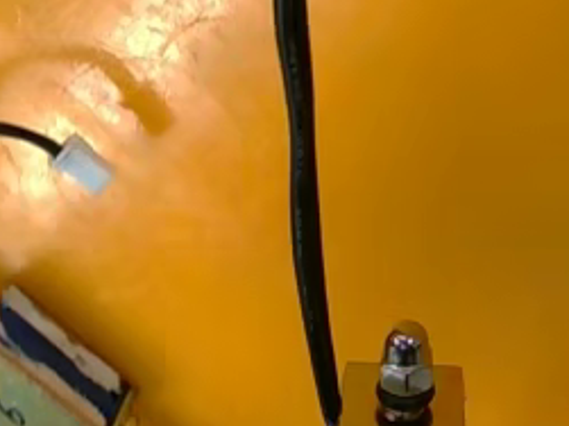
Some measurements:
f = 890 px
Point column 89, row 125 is 0.0 cm above the table.
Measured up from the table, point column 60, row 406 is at 1.6 cm.
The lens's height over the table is 13.3 cm.
